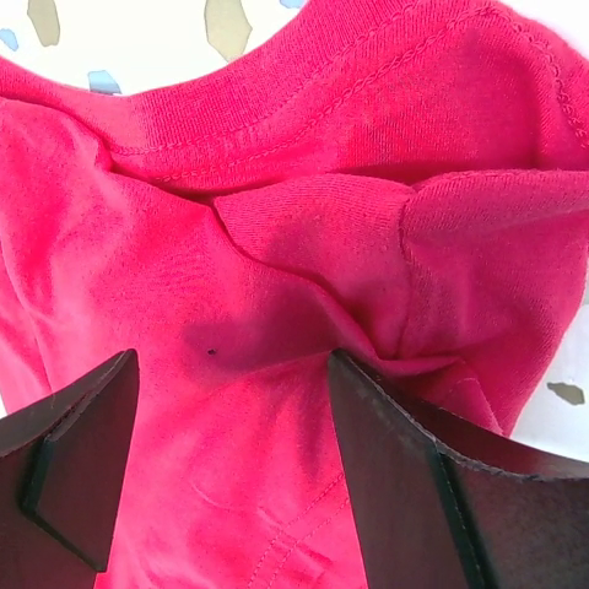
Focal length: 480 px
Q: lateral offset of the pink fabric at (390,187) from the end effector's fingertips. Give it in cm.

3.8 centimetres right, more or less.

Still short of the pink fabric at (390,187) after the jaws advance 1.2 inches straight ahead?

No

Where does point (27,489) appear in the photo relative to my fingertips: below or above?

Point (27,489) appears below the fingertips in the photo.

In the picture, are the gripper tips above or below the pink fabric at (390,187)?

The gripper tips appear below the pink fabric at (390,187) in the picture.

